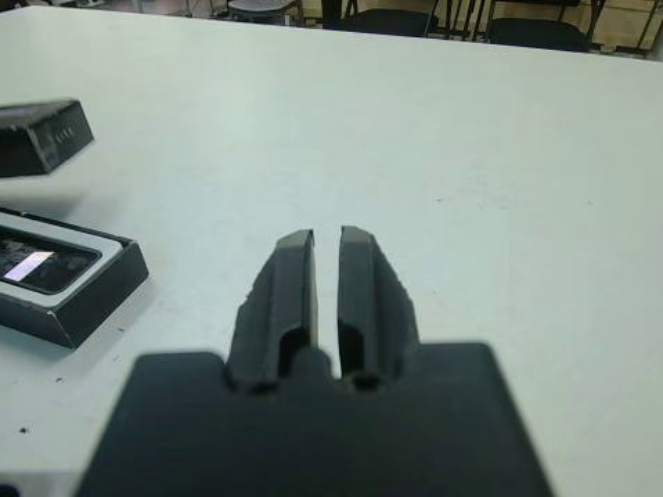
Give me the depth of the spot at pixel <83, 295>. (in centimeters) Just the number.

16.8

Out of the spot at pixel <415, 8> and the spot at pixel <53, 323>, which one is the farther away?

spot at pixel <415, 8>

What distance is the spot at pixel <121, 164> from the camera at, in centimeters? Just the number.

29.9

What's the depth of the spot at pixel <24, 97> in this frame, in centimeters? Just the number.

41.2

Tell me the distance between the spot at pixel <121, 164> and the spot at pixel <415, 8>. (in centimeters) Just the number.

268.5

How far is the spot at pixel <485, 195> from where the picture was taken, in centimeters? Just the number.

27.1

